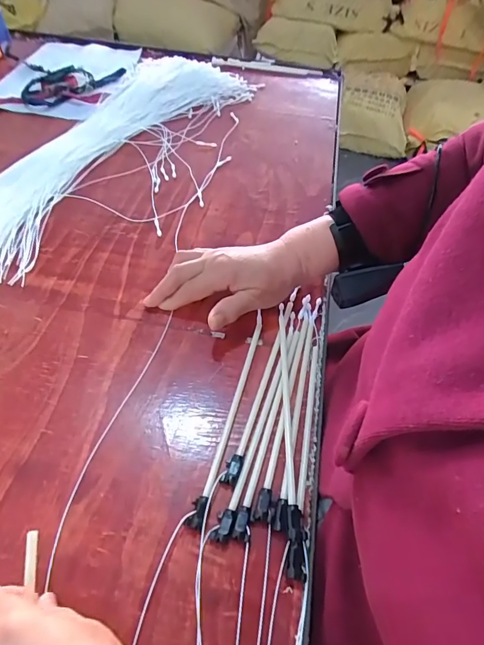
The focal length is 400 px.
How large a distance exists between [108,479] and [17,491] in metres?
0.07

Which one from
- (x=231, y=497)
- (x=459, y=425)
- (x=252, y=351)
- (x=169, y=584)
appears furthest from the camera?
(x=252, y=351)

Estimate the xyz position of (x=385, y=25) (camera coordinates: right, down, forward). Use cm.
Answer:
(74.9, -154.9, 209.1)

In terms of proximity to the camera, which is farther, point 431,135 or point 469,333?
point 431,135

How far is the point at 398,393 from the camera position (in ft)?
0.59

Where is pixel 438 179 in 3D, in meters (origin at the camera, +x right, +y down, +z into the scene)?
(0.182, -0.131, 0.370)

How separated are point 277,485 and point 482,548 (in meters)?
0.20

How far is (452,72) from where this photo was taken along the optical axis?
2.18 m

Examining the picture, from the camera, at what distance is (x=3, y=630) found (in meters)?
0.20

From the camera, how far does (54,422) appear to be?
0.34 metres

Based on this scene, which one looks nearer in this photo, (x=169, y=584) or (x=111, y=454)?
(x=169, y=584)

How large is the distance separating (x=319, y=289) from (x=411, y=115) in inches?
71.85

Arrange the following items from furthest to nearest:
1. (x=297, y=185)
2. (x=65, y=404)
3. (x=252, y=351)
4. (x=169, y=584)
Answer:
(x=297, y=185)
(x=252, y=351)
(x=65, y=404)
(x=169, y=584)

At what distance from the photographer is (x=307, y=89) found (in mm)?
757

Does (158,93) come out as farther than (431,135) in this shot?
No

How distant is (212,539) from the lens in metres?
0.30

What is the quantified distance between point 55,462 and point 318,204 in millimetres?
439

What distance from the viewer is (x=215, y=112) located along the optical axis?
684 mm

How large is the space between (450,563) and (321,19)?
2595 millimetres

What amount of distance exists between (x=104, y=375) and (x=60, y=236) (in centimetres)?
20.9

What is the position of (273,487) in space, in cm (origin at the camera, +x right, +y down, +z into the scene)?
(2.5, 13.0, 31.6)

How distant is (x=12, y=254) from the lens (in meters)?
0.46

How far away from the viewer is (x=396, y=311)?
0.763ft
